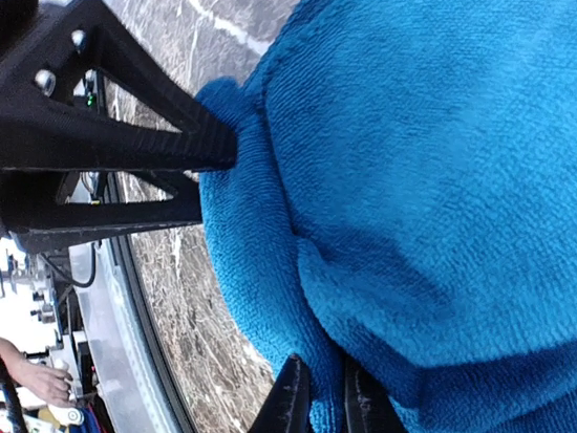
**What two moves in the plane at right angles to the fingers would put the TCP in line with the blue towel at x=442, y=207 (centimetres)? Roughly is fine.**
3 centimetres to the right; 5 centimetres up

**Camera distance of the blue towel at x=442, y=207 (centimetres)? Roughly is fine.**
8 centimetres

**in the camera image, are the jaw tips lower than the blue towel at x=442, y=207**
yes

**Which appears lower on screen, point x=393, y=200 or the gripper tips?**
the gripper tips

